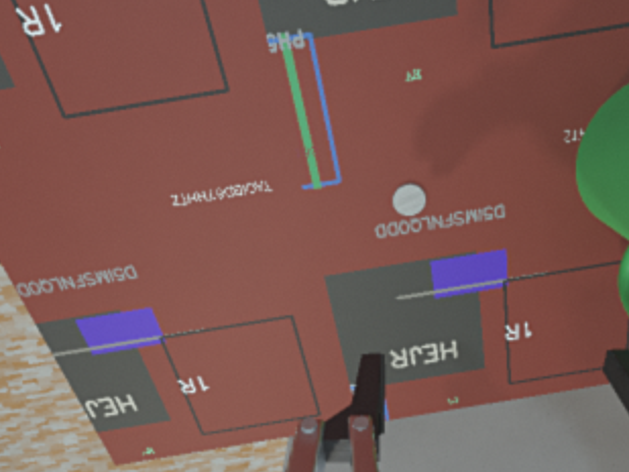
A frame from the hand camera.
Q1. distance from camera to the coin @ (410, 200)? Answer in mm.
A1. Roughly 246 mm from the viewpoint.

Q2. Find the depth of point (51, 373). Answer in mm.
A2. Roughly 1202 mm from the viewpoint.

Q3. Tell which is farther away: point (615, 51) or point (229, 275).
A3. Point (229, 275) lies farther out.

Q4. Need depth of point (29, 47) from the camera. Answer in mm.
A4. About 240 mm.

